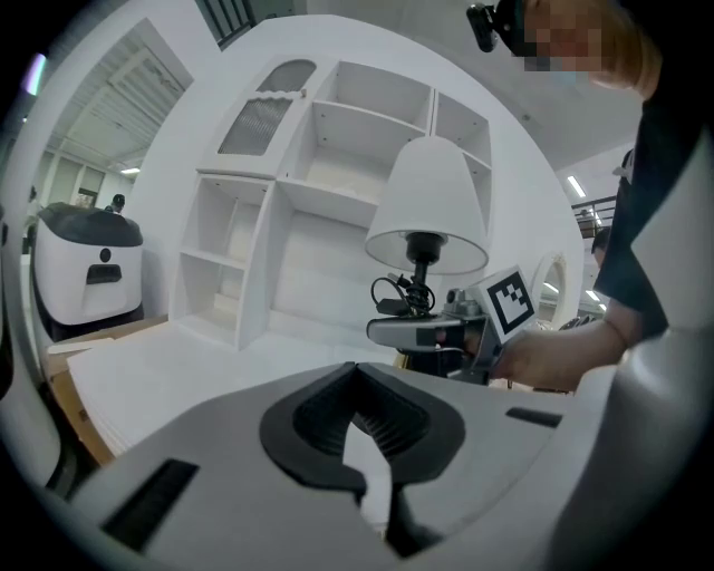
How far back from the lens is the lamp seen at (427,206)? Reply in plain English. That's 5.8 inches.
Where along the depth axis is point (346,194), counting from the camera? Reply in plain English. Depth: 16.6 inches.
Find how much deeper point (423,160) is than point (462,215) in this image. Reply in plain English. About 1.0 inches further away.
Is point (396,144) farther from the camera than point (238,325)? Yes
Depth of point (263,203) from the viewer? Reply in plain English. Estimated at 15.6 inches.
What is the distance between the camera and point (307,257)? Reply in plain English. Approximately 26.2 inches.
